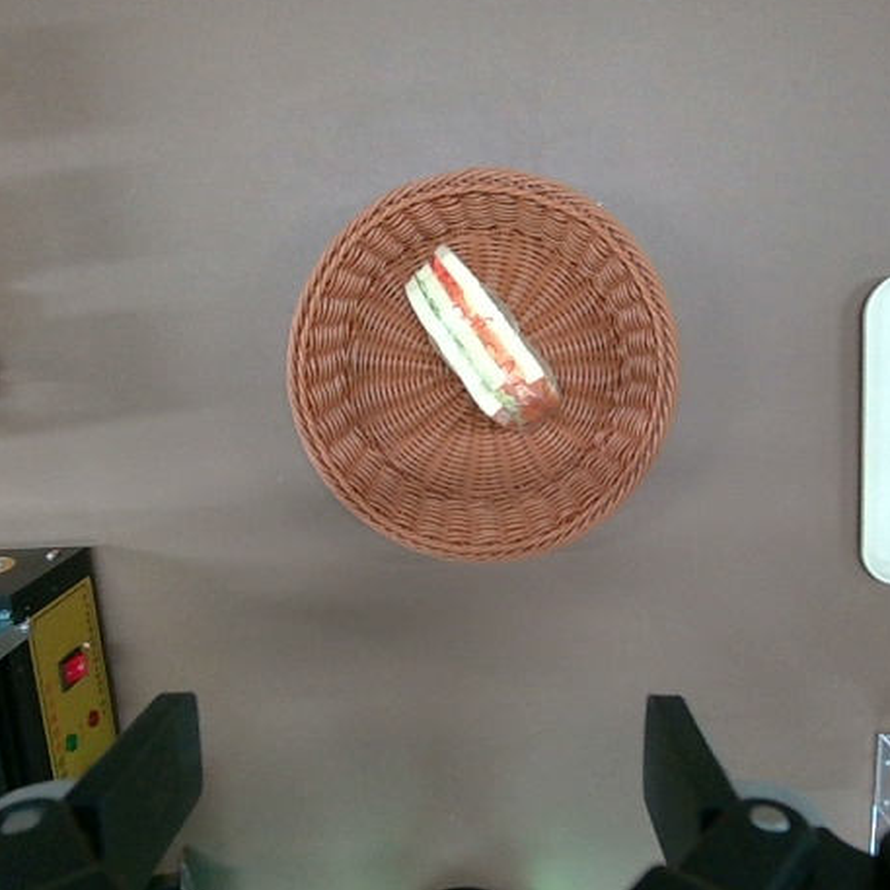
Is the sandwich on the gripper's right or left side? right
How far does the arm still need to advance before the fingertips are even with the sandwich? approximately 14 in
